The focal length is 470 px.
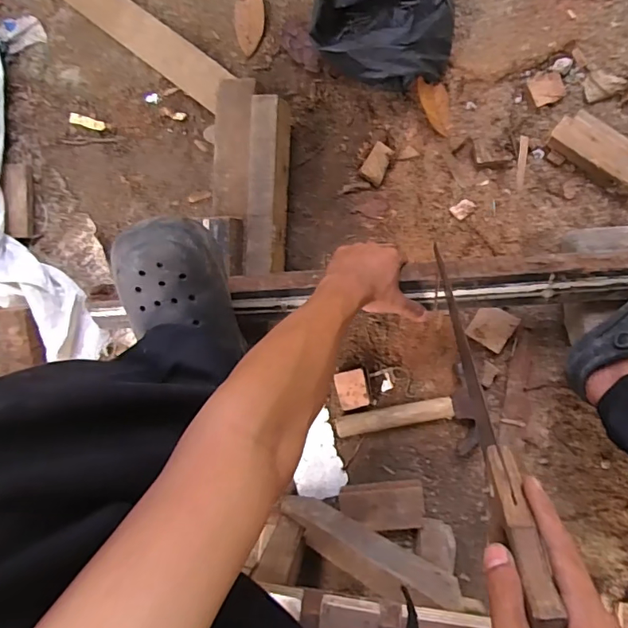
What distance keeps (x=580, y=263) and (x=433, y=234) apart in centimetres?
21.2

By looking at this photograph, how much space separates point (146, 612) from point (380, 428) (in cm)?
50.4

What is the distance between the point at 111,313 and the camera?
633 mm

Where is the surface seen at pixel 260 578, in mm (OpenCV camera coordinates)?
(-55, 285, 537)

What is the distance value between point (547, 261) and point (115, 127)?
65.7 centimetres

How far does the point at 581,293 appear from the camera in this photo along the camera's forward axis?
56.5 centimetres

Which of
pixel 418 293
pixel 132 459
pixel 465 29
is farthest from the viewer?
pixel 465 29

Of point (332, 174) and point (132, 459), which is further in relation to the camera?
point (332, 174)

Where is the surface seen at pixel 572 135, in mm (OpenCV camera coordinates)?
(366, -252, 621)

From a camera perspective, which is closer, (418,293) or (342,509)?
(418,293)

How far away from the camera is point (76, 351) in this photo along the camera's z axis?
0.72 m

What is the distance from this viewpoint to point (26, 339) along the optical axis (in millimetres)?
713

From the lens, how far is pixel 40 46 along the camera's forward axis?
2.411 feet

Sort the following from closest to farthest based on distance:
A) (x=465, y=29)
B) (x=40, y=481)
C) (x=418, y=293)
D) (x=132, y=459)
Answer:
1. (x=40, y=481)
2. (x=132, y=459)
3. (x=418, y=293)
4. (x=465, y=29)

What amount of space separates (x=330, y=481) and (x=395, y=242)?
0.37 meters

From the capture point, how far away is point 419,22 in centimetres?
63.2

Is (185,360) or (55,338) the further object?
(55,338)

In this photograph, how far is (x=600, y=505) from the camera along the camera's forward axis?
67.4 centimetres

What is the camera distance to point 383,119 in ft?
2.29

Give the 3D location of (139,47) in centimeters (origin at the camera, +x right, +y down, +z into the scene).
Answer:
(-26.3, -40.7, 71.7)

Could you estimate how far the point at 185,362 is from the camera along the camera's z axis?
0.51 m

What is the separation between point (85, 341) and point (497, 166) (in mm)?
669

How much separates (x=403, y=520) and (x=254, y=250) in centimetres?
42.5
